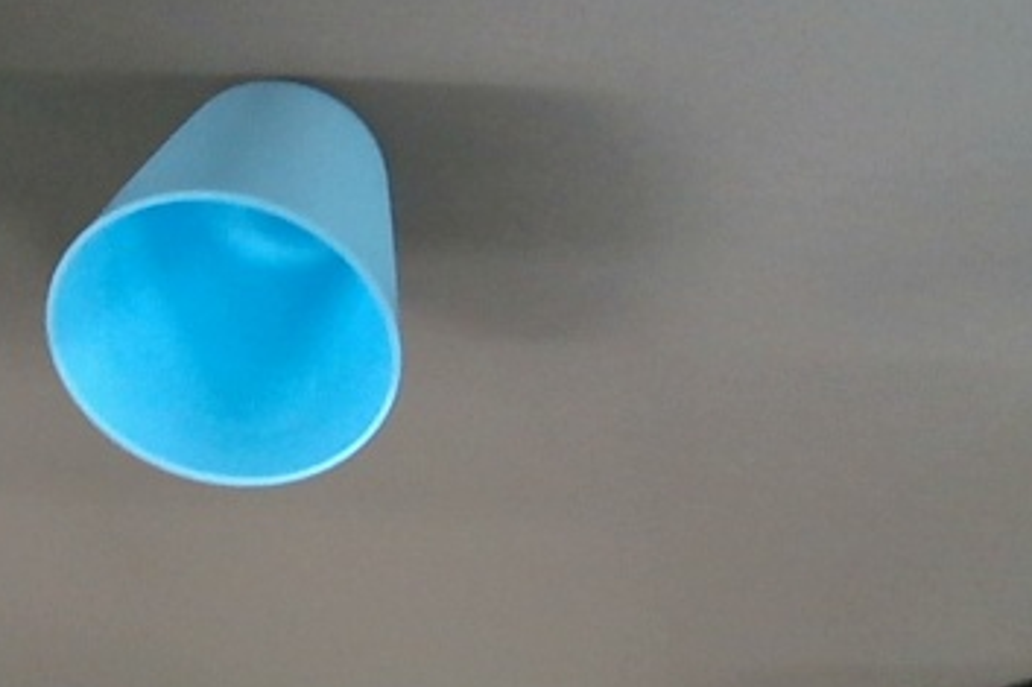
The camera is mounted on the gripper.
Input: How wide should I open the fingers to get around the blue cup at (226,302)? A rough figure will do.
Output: Best guess: 8 centimeters.
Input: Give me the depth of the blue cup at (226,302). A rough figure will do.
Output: 31 centimeters from the camera.
